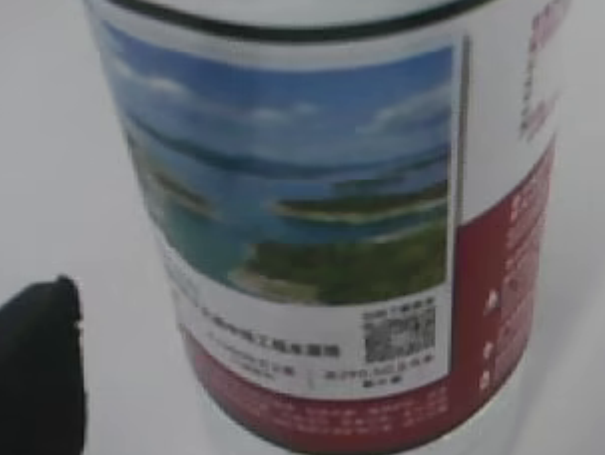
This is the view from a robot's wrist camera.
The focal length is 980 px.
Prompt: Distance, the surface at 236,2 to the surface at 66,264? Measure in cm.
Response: 16.2 cm

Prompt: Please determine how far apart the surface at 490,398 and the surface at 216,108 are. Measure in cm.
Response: 8.2 cm

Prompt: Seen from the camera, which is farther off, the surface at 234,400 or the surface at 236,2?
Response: The surface at 234,400

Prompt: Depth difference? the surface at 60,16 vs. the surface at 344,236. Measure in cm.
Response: 19.4 cm

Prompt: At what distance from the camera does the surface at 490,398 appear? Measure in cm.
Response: 16.3 cm

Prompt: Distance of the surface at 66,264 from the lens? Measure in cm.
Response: 24.4 cm

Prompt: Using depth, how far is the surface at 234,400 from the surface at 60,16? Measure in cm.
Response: 19.0 cm

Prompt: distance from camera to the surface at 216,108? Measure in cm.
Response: 10.4 cm

